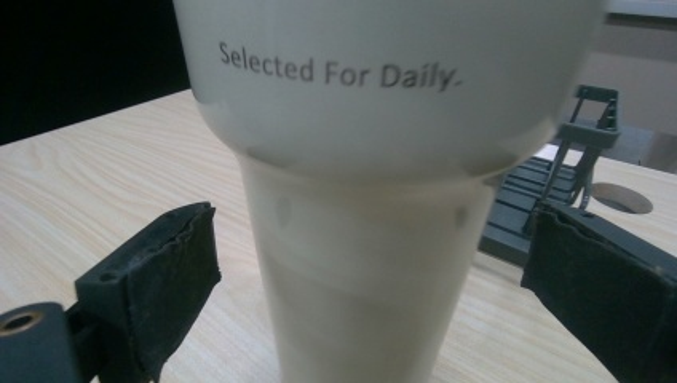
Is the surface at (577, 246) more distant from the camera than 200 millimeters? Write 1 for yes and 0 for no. 0
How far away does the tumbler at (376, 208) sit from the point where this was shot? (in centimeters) The camera is 7.4 centimeters from the tumbler at (376, 208).
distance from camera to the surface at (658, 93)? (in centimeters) Maybe 116.3 centimeters.
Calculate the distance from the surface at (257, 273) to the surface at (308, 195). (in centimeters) About 17.2 centimeters, straight-line.
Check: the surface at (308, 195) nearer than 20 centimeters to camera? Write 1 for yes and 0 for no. 1
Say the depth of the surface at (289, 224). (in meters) It's 0.084 meters away.
